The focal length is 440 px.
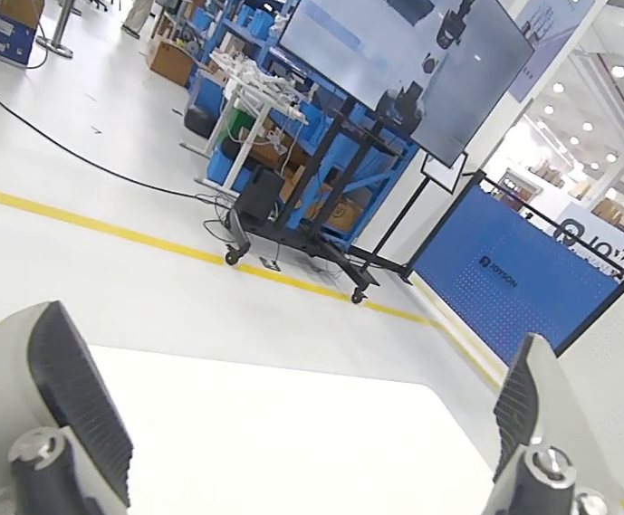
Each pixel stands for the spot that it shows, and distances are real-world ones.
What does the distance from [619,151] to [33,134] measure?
6751mm

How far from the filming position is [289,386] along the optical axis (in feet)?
1.802

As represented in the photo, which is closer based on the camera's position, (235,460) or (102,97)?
(235,460)

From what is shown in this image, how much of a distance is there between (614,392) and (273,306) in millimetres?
2264

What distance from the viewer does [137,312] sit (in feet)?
5.228

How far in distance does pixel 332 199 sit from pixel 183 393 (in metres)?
2.528

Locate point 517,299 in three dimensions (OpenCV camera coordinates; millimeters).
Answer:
(1573, 314, 3280)

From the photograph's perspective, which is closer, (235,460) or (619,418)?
(235,460)

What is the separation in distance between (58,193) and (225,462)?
1.991 meters

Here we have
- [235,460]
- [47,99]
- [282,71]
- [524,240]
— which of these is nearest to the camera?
[235,460]

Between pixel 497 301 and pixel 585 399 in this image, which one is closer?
pixel 585 399

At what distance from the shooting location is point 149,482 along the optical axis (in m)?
0.334

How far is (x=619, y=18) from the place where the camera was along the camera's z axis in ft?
16.081

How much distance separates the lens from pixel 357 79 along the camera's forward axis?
233.3cm

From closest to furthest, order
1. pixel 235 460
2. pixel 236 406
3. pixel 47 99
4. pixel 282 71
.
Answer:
pixel 235 460
pixel 236 406
pixel 47 99
pixel 282 71

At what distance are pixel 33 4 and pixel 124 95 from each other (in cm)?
98.8

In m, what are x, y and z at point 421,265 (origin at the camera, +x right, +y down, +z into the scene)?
(1.004, 0.076, 3.996)

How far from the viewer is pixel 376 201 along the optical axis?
3.446 meters

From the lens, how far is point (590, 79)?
5649 mm

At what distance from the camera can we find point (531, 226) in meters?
3.367

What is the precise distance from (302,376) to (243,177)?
115.41 inches

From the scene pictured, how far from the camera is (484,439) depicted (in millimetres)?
2269

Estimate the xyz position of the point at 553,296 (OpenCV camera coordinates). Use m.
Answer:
(1.753, 0.276, 3.097)
